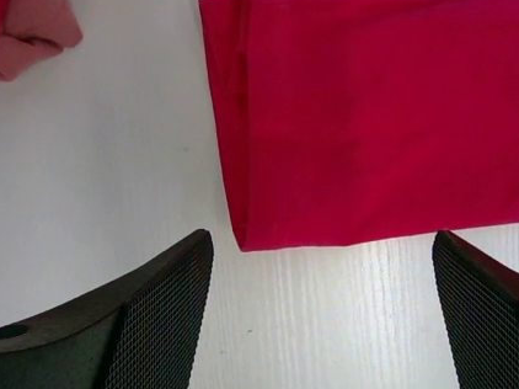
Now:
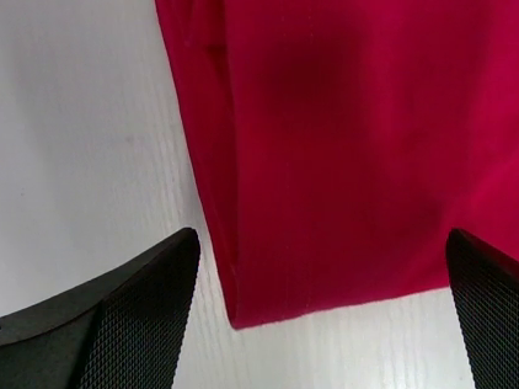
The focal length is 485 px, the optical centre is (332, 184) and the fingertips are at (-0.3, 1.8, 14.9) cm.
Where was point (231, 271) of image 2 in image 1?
[243, 227]
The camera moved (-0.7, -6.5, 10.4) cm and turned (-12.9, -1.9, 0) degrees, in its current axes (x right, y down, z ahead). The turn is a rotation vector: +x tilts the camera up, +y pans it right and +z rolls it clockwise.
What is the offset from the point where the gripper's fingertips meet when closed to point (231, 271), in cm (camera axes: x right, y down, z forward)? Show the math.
Match in image 1: (243, 227)
Lens distortion: small
With the camera's turn undone = (243, 227) rotated by (12.9, 1.9, 0) degrees = (259, 117)
Disparity in y = 117 - 271 = -154 px
Pixels from centre = 117 - 184 = -67 px
Depth = (focal length · move down - pixels from centre · move ahead) / disparity = (485 · (-6.5) - (-67) · 10.4) / (-154) = (-3152.5 - (-696.8)) / (-154) = -2455.7 / (-154) = 15.9 cm
Right of the camera = (x - centre x) · depth / focal length = (231 - 332) · 15.9 / 485 = -3.3 cm
Down from the camera = (y - centre y) · depth / focal length = (271 - 184) · 15.9 / 485 = 2.9 cm
Offset = (right, down, depth) - fingertips = (-3.3, 2.9, 15.9) - (-0.3, 1.8, 14.9) = (-3.0, 1.1, 1.0) cm
Would the fingertips close on that exact spot? maybe
